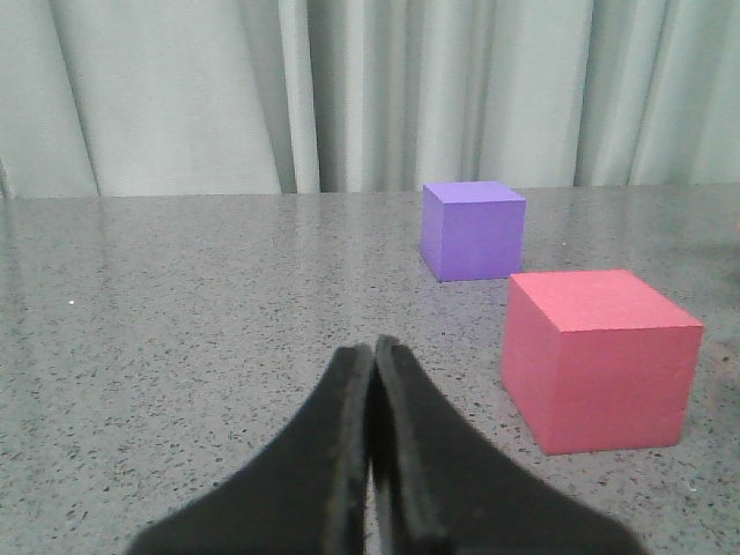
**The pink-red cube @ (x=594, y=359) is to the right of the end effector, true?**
yes

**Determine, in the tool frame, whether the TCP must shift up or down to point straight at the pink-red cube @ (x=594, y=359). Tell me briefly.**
It's down.

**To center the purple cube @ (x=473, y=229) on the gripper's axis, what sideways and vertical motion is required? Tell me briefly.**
Move 7.8 cm right and 5.4 cm down.

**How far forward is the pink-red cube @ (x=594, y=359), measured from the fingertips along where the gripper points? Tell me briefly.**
Around 10.4 cm forward.

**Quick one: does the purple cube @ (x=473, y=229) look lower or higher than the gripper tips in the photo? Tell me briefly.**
The purple cube @ (x=473, y=229) is higher in the photo.

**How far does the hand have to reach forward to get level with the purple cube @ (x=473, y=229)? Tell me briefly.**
The purple cube @ (x=473, y=229): 28.8 cm.

